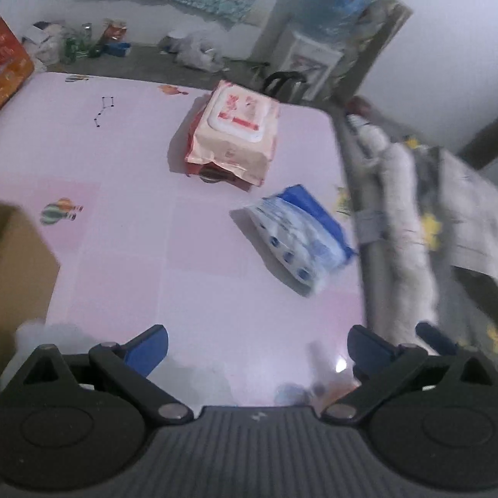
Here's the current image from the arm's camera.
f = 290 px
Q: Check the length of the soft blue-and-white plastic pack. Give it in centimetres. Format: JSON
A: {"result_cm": 12.1}
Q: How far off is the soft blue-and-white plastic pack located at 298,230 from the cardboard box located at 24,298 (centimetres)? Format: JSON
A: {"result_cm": 29.2}
